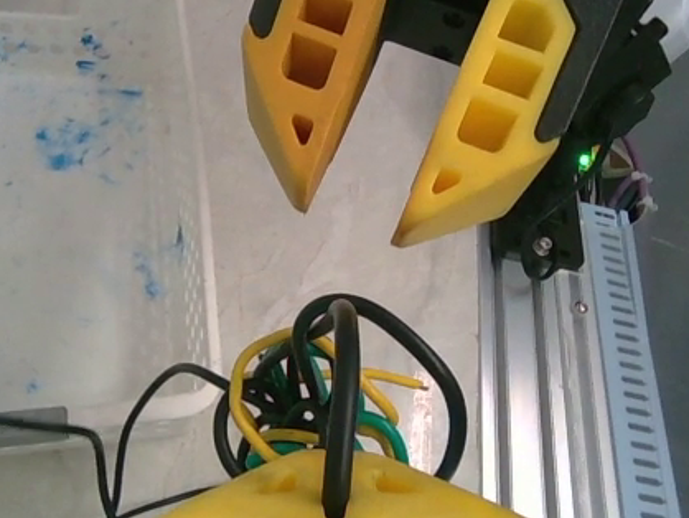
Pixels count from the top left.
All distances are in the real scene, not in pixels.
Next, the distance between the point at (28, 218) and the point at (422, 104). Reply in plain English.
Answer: That's roughly 0.313m.
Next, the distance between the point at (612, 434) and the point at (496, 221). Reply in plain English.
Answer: That's roughly 0.163m.
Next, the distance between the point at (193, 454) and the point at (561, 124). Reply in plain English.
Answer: That's roughly 0.281m.
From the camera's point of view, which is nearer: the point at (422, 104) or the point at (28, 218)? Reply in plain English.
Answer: The point at (28, 218), I think.
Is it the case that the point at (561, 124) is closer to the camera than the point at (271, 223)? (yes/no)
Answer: Yes
